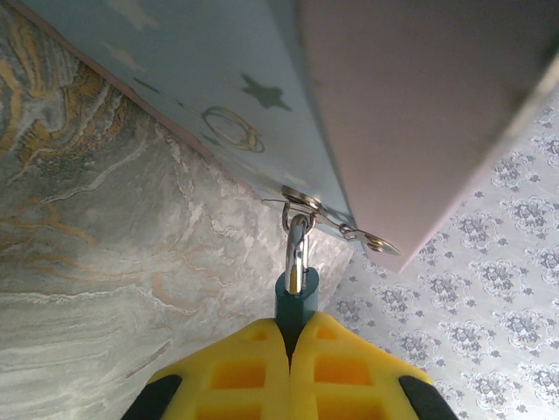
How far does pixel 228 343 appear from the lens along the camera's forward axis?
7.6 cm

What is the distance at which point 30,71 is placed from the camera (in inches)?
2.58

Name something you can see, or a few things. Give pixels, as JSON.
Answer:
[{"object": "cartoon tin box", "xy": [175, 70]}, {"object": "hasp", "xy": [300, 199]}]

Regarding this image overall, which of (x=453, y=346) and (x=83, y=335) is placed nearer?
(x=83, y=335)

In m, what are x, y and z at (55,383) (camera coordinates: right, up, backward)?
(-0.072, -0.055, -0.108)

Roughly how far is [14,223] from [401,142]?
0.269ft

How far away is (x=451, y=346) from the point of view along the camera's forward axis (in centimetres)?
58.5

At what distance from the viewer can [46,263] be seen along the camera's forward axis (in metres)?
0.087

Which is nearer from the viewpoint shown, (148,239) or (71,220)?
(71,220)

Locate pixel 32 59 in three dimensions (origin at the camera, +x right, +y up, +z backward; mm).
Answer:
(-48, 29, -65)

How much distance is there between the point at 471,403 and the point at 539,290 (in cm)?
21.8

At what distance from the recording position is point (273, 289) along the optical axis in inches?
10.69

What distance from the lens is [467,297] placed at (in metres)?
0.582

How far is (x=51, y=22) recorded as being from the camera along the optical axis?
0.185ft

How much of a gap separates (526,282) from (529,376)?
0.488 ft

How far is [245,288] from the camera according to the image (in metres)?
0.218

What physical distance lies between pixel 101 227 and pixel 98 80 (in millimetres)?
41
